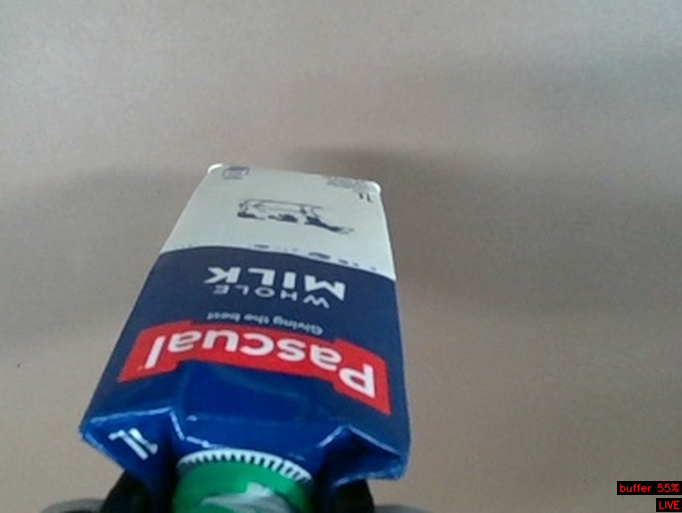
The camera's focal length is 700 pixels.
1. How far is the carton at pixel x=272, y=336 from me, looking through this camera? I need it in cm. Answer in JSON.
{"value_cm": 15.3}
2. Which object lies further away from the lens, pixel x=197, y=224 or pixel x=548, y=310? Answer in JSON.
{"value": "pixel x=548, y=310"}
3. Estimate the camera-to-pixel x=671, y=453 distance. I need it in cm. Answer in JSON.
{"value_cm": 49.6}
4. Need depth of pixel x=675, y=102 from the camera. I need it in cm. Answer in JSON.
{"value_cm": 43.4}
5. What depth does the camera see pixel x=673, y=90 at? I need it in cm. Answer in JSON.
{"value_cm": 43.2}
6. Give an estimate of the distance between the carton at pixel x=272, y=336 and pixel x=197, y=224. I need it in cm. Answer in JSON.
{"value_cm": 6.4}
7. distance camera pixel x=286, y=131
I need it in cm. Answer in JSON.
{"value_cm": 42.1}
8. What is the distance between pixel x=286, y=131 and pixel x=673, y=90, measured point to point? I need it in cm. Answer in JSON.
{"value_cm": 23.5}
